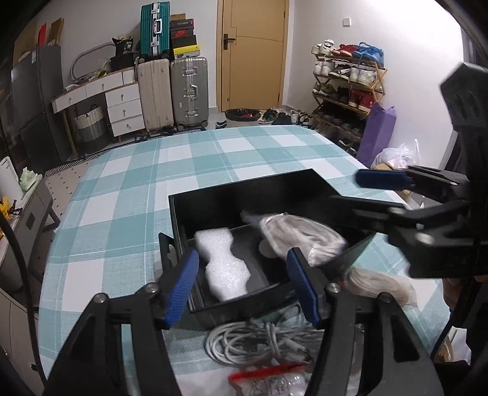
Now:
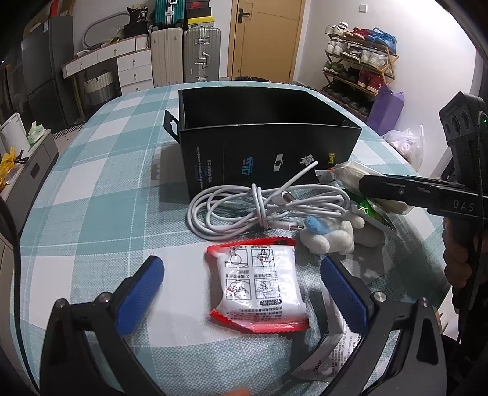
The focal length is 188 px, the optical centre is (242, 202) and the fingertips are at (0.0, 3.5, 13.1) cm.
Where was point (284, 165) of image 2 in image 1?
[296, 295]
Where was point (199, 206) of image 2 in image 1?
[216, 339]
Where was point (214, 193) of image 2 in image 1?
[229, 329]
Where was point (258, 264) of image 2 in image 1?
[275, 393]
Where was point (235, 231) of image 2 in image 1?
[253, 361]
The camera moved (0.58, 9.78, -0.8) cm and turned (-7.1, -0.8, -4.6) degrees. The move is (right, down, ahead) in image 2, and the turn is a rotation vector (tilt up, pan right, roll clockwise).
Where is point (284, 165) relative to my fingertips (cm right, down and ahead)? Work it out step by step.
Same point in image 1: (296, 295)
Lens distortion: too large to triangulate
Estimated depth: about 16.5 cm
Right of the camera: about 3.7 cm
Down from the camera: about -3.4 cm
From the fingertips = (right, down, depth) - fingertips = (3.7, -3.4, 16.5) - (0.0, 3.5, 13.1) = (3.7, -6.9, 3.4) cm
Is that point where the fingertips would close? no
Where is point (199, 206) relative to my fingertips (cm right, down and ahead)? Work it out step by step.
Same point in image 1: (216, 339)
Lens distortion: too large to triangulate
Estimated depth: about 15.1 cm
Right of the camera = (x - centre x) * depth / focal length = (199 - 242) * 15.1 / 188 = -3.5 cm
Down from the camera = (y - centre y) * depth / focal length = (206 - 202) * 15.1 / 188 = 0.3 cm
From the fingertips = (right, down, depth) - fingertips = (-3.5, 0.3, 15.1) - (0.0, 3.5, 13.1) = (-3.5, -3.2, 2.0) cm
Is that point where the fingertips would close? no
